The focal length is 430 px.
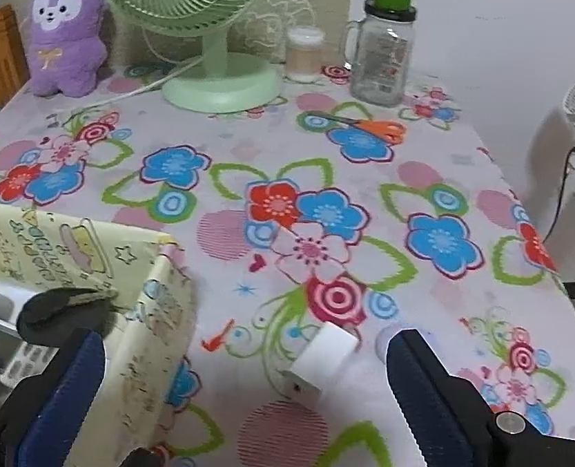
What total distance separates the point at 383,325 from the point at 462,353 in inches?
2.68

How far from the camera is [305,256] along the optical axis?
364 mm

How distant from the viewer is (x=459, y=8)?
598mm

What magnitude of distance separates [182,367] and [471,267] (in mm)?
265

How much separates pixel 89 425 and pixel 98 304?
4.88 inches

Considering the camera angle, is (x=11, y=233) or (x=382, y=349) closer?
(x=11, y=233)

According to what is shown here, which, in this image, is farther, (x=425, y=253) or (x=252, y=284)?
(x=425, y=253)

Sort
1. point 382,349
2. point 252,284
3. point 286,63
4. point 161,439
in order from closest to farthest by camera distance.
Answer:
1. point 161,439
2. point 382,349
3. point 252,284
4. point 286,63

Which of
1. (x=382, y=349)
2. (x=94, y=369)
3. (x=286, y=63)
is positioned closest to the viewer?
(x=94, y=369)

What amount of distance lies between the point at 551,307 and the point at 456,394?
0.33m

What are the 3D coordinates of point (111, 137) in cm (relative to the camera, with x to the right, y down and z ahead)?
(-21.4, -11.7, 48.1)

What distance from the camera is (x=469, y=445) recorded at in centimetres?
7.0

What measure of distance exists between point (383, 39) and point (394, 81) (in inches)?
2.36

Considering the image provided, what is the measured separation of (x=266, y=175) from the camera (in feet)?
1.45

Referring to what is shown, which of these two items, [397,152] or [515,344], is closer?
[515,344]

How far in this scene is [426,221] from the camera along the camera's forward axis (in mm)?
407

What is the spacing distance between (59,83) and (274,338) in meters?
0.50

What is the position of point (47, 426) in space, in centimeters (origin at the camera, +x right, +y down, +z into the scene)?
(-4.9, 4.1, 7.2)

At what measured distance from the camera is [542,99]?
2.343ft

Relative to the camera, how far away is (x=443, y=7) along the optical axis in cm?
59.9

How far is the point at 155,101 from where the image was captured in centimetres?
55.2

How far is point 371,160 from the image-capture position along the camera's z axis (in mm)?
474

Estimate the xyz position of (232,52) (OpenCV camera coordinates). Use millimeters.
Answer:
(-83, -285, 626)
